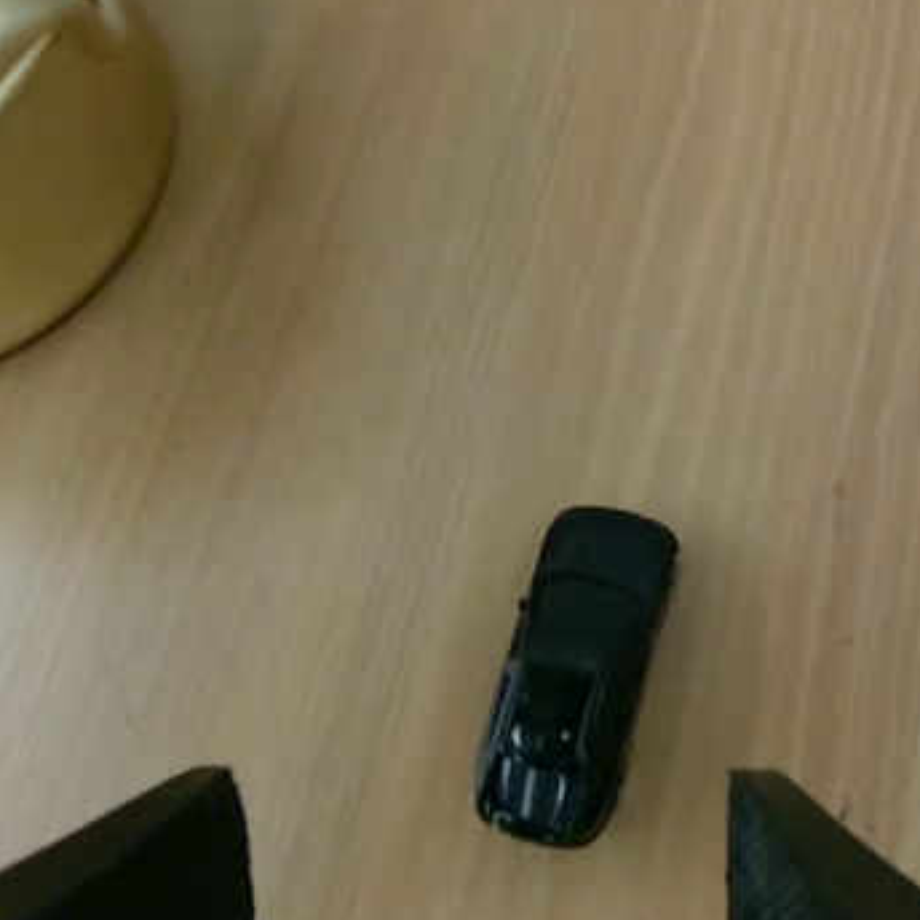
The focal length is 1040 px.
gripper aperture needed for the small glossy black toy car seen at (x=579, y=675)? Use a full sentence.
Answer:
Edge to edge, the small glossy black toy car seen at (x=579, y=675) spans 27 mm.
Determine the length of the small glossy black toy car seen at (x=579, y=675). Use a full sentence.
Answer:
The real-world length of the small glossy black toy car seen at (x=579, y=675) comes to approximately 66 mm.
